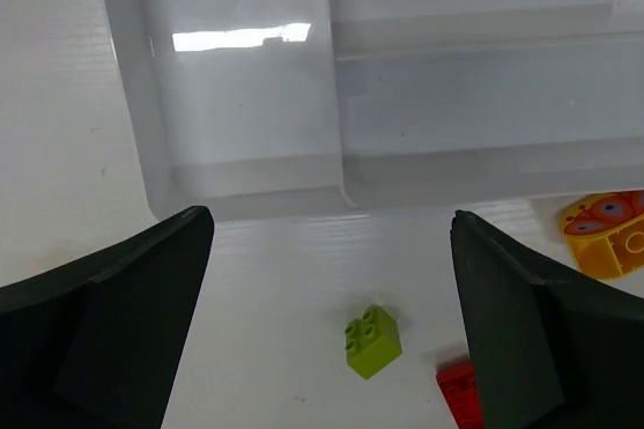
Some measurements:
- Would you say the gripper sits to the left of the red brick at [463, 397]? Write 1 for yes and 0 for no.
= 1
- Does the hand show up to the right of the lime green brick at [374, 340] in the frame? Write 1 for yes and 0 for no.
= 0
